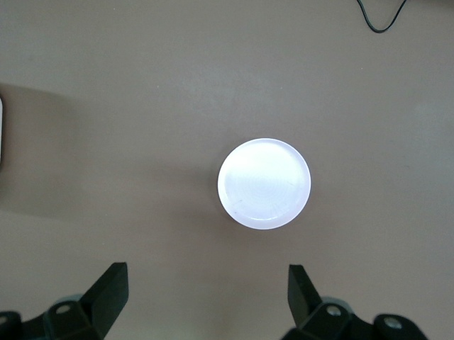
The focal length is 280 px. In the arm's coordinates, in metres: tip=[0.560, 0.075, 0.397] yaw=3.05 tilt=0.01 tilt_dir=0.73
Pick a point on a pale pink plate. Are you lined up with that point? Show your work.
Pale pink plate: pixel (264, 183)
Spot straight below the gripper: (223, 176)
Offset right in the image ≈ 0.083 m
Offset up in the image ≈ -0.014 m
Image right, in the arm's axes = (cos(yaw), sin(yaw)) = (cos(3.05), sin(3.05)) = (-0.996, 0.091)
Image up, in the arm's axes = (-sin(yaw), cos(yaw)) = (-0.091, -0.996)
Move = offset right × image right + offset up × image up = 0.083 × (-0.996, 0.091) + (-0.014) × (-0.091, -0.996) = (-0.081, 0.021) m
Goal = tip + move = (0.560, 0.075) + (-0.081, 0.021) = (0.479, 0.096) m
Length of the move = √((-0.081)² + 0.021²) = 0.084 m
Lined up (within 0.02 m)? 0.084 ≥ 0.02, so no
